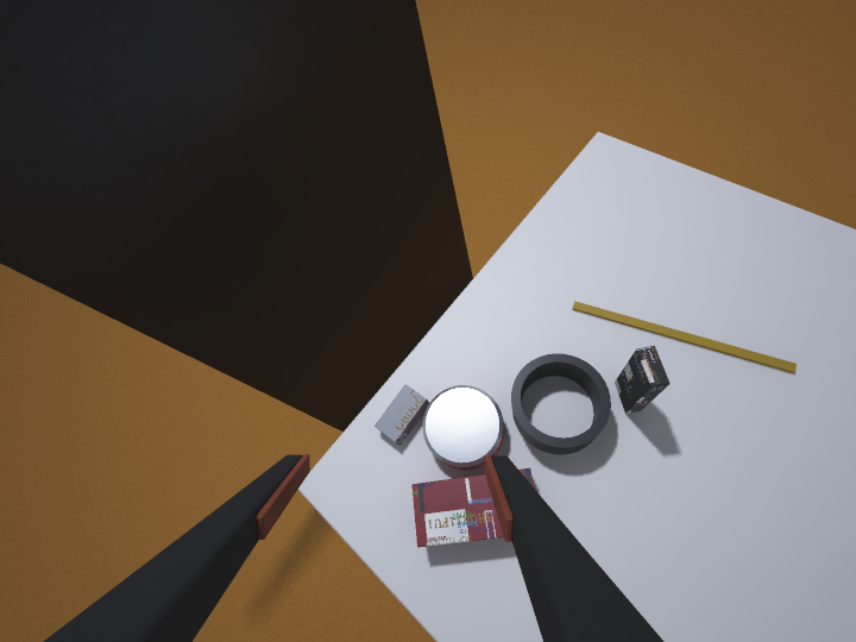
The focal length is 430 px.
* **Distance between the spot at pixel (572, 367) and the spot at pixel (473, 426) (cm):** 11.8
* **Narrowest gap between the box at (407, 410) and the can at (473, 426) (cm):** 0.8
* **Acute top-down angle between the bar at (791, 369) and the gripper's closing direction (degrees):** 24
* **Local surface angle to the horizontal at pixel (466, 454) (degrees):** 0
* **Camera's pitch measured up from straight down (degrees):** 27
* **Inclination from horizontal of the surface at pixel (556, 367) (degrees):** 89
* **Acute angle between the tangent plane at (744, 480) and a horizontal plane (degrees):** 0
